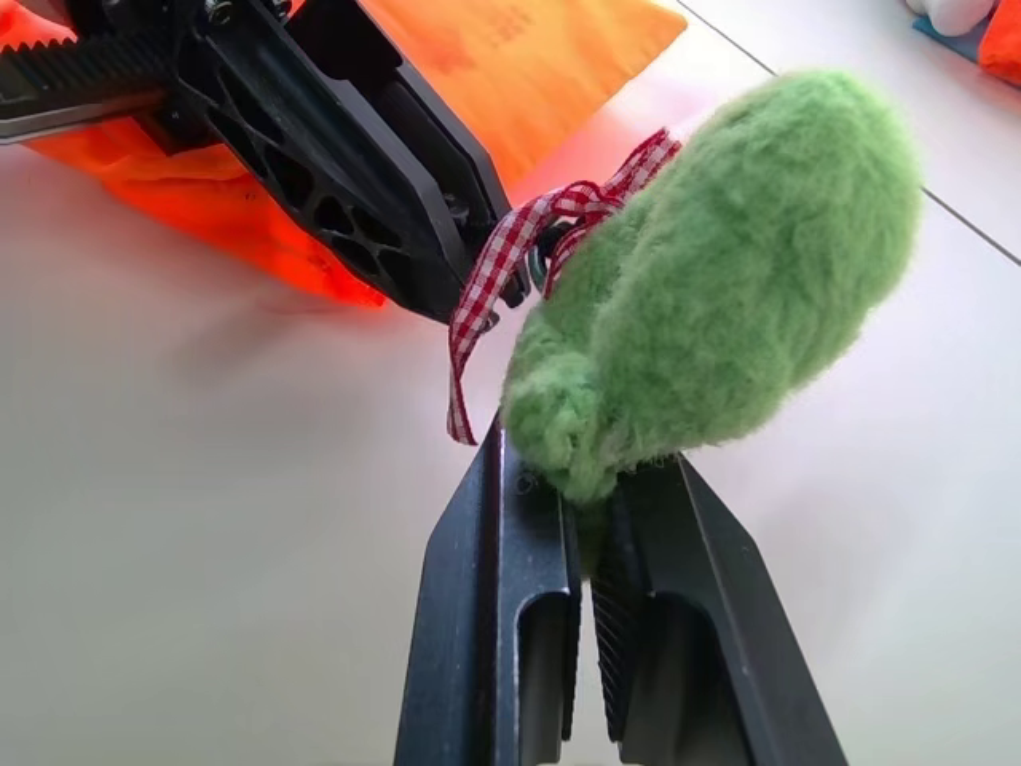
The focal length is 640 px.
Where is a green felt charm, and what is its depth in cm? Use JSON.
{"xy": [739, 272], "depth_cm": 5.8}
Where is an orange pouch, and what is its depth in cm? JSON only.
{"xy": [522, 67], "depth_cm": 21.0}
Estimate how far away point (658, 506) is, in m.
0.067
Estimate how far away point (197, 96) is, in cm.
11.5
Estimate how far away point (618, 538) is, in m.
0.066
